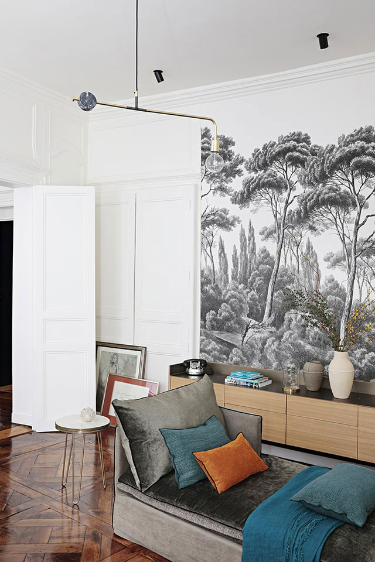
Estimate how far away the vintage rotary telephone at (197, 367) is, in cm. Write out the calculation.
Opposite edges: (183, 367), (210, 367)
Actual size across the line of sight ≈ 24.7 cm
Size in the image = 210 − 183 = 27 px
Focal length ≈ 490 px
Depth = focal length × actual size / size in the image = 490 × 24.7 / 27 = 448.3 cm
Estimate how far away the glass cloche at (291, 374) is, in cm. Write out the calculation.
Opposite edges: (291, 358), (291, 394)
Actual size across the line of sight ≈ 29.4 cm
Size in the image = 394 − 358 = 36 px
Depth = focal length × actual size / size in the image = 490 × 29.4 / 36 = 400.2 cm
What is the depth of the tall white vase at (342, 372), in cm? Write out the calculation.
Opposite edges: (340, 351), (340, 399)
Actual size across the line of sight ≈ 36.6 cm
Size in the image = 399 − 351 = 48 px
Depth = focal length × actual size / size in the image = 490 × 36.6 / 48 = 373.6 cm
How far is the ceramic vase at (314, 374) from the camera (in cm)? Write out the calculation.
Opposite edges: (313, 360), (313, 391)
Actual size across the line of sight ≈ 25.1 cm
Size in the image = 391 − 360 = 31 px
Depth = focal length × actual size / size in the image = 490 × 25.1 / 31 = 396.7 cm
